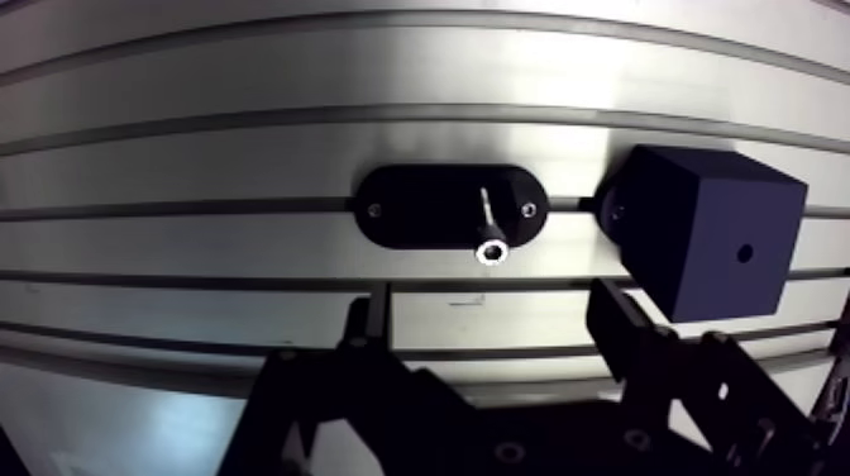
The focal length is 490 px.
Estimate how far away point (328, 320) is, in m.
0.294
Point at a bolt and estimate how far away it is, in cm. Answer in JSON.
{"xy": [490, 238], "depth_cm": 21.4}
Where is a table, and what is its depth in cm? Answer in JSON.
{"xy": [189, 152], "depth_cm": 25.6}
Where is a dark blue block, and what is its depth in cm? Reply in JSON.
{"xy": [696, 215], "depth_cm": 18.9}
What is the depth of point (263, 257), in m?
0.280
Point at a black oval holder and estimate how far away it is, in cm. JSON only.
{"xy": [418, 209], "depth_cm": 24.9}
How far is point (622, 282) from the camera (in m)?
0.284
